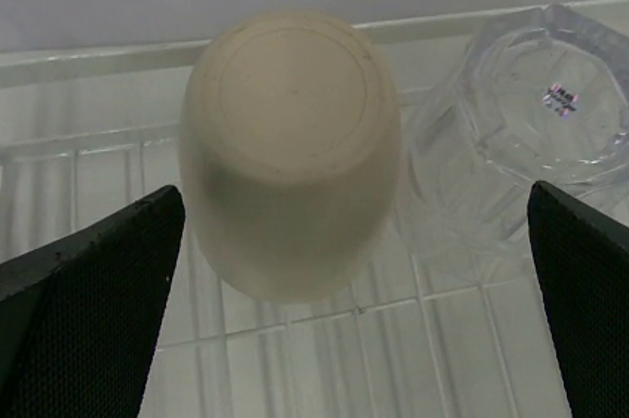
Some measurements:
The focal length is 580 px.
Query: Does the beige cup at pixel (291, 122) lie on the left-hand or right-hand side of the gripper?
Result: left
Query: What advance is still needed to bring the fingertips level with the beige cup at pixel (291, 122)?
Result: 0.011 m
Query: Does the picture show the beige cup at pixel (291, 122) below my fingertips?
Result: no
